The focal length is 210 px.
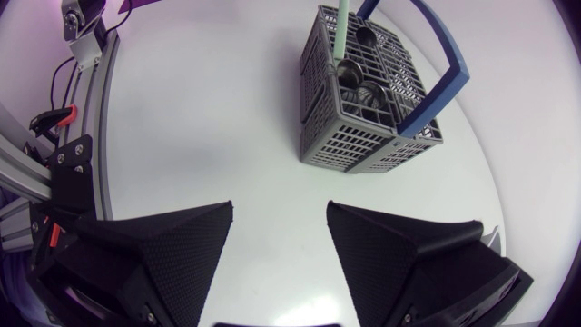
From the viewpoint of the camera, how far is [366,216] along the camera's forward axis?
7.0 centimetres

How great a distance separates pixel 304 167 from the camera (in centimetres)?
26.9

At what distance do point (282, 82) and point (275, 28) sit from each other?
0.166 m

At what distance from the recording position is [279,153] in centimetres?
27.0

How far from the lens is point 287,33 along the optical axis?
0.387 m

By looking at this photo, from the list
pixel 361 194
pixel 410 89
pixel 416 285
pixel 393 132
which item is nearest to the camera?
pixel 416 285

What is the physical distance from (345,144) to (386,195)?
137mm

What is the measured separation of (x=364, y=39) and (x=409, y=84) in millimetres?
78

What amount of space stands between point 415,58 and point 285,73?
1.575 feet

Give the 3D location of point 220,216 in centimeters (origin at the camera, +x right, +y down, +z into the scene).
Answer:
(-3.0, 3.1, 9.3)

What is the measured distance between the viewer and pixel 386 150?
0.649 feet

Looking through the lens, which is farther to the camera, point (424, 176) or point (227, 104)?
point (424, 176)

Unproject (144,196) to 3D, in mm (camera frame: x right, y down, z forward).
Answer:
(-167, 53, 208)

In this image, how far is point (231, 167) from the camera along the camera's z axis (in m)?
0.248

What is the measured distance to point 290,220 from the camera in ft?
0.779

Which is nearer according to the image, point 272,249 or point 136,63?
point 272,249

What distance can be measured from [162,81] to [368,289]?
35.3 cm

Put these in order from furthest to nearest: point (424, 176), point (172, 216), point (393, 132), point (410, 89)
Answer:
point (424, 176)
point (410, 89)
point (393, 132)
point (172, 216)

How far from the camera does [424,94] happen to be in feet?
0.707

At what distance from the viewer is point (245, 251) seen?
0.212 metres

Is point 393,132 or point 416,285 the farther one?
point 393,132

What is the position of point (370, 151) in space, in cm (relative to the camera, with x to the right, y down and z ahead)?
(9.7, -0.2, 21.1)

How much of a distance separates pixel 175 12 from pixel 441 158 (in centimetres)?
69.2
